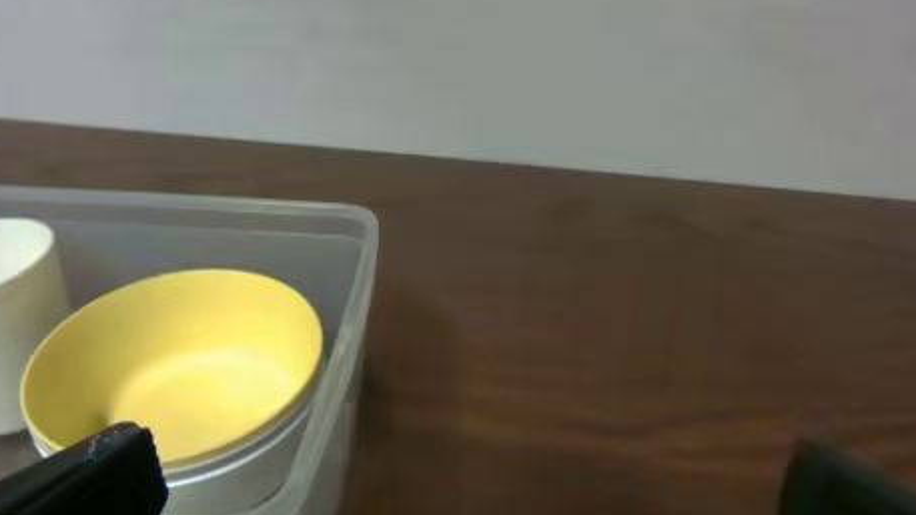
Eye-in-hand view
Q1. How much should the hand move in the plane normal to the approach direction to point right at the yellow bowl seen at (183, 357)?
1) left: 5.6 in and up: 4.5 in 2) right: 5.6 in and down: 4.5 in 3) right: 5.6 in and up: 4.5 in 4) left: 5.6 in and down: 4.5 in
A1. 4

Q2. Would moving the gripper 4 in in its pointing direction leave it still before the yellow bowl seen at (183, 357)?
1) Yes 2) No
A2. 1

